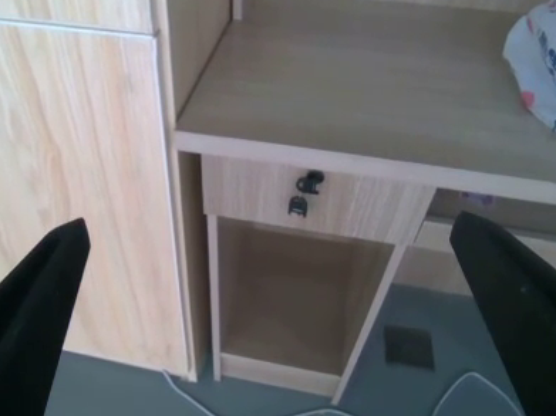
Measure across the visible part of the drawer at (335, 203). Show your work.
Real size: about 28.2 cm
Edges: (204, 185), (423, 216)
Size in pixels = sqrt((423 - 204)^2 + (216 - 185)^2) = 221 px
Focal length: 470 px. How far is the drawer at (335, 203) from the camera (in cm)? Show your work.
Depth = focal length * real size / size in pixels = 470 * 28.2 / 221 = 60.0 cm
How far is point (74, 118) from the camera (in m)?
0.57
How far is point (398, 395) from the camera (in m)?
1.05
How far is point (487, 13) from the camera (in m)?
0.78
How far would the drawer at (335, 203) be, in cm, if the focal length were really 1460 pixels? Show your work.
Depth = focal length * real size / size in pixels = 1460 * 28.2 / 221 = 186.3 cm
